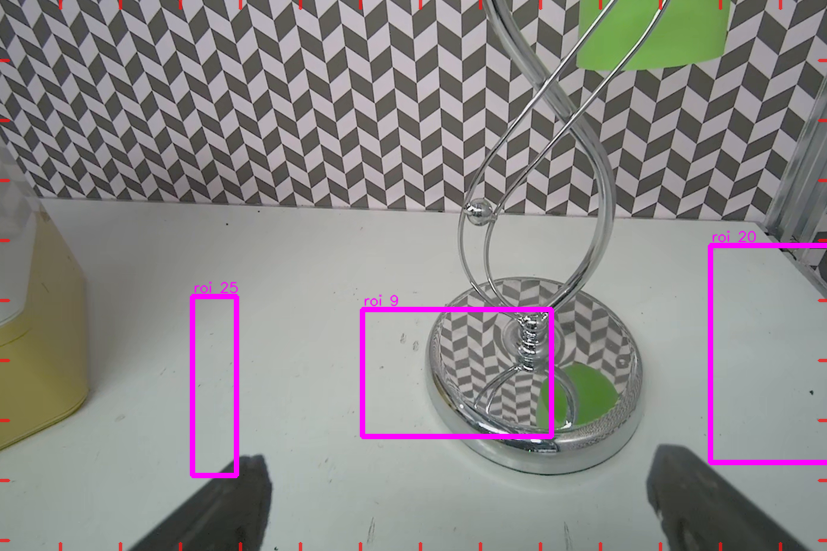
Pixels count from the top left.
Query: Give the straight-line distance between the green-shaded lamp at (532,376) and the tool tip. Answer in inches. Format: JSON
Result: {"estimate_in": 6.9}
